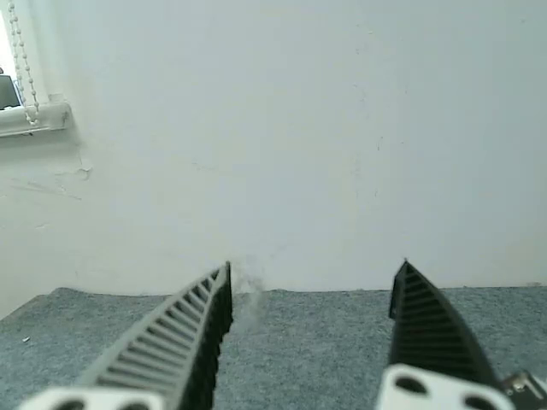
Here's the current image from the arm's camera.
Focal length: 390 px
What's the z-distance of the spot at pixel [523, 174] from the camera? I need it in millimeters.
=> Looks like 431mm.
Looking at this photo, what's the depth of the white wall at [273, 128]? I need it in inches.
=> Somewhere near 18.1in.
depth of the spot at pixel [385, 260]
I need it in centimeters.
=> 48.2cm.
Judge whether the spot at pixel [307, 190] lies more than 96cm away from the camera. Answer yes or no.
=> No
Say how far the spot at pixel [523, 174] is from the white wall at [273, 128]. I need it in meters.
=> approx 0.285m
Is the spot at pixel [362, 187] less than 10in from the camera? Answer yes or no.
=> No
